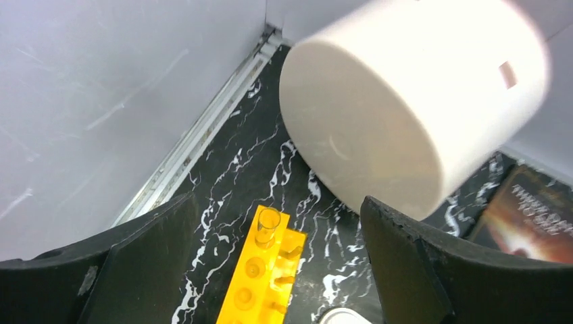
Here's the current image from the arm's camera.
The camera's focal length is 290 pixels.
Q1. Depth reading at the spot at x=380, y=115 in centimeters?
A1. The camera is 24.9 cm from the spot at x=380, y=115.

Q2. What is the depth value of the spot at x=131, y=172 in centimeters?
A2. Estimated at 40.9 cm.

Q3. Is the spot at x=442, y=172 nearer the camera than the spot at x=227, y=147 is? Yes or no?
A3. yes

Q4. distance from camera to the spot at x=41, y=210 in centimeters?
A4. Roughly 29.0 cm from the viewpoint.

Q5. Need depth of the spot at x=97, y=298 from the camera. Use centimeters.
A5. It's 7.0 cm away.

